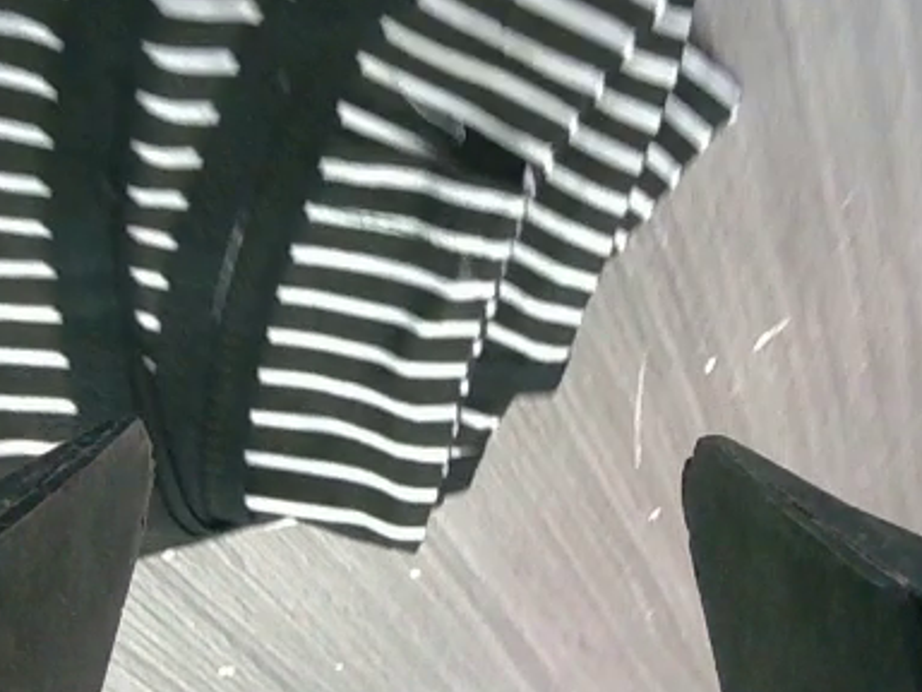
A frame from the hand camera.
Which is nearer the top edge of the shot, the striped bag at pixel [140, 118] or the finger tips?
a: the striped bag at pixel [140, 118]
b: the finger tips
a
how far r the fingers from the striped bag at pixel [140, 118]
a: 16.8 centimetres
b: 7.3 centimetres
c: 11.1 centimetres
b
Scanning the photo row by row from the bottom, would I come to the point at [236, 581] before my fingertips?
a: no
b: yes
b
